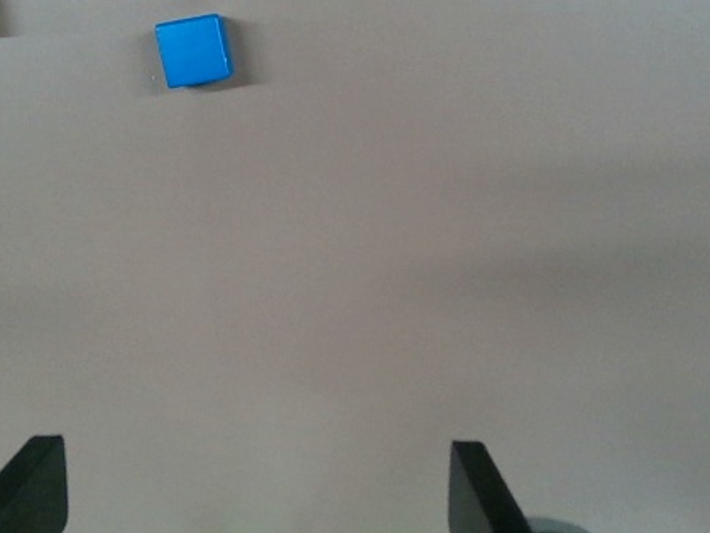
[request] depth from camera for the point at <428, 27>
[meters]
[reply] I'd say 0.538 m.
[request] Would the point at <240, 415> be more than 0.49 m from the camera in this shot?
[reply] yes
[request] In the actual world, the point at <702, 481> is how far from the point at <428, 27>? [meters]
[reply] About 0.546 m apart.
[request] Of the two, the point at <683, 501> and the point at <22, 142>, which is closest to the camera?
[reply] The nearer one is the point at <22, 142>.
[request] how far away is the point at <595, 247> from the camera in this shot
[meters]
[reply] Maybe 0.618 m.
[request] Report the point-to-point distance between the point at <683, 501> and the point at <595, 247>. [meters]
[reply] About 0.310 m apart.
